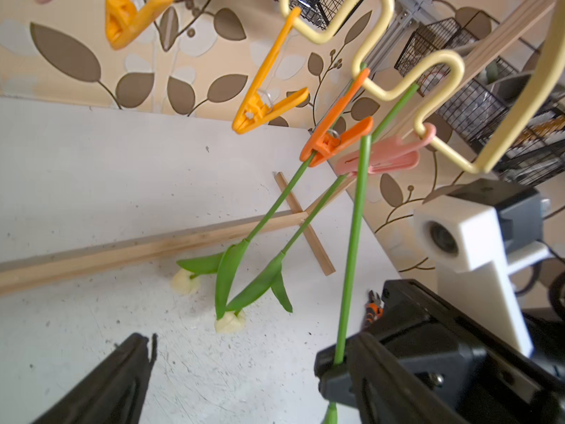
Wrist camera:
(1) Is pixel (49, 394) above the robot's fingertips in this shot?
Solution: No.
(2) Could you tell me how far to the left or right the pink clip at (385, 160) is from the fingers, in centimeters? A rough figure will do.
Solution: It's 10 cm to the right.
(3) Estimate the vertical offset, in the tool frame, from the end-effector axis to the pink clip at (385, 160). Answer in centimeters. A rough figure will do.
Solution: It's 4 cm up.
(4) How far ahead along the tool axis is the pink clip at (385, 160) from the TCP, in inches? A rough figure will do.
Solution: 4 in forward.
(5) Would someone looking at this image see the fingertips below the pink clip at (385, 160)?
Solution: Yes.
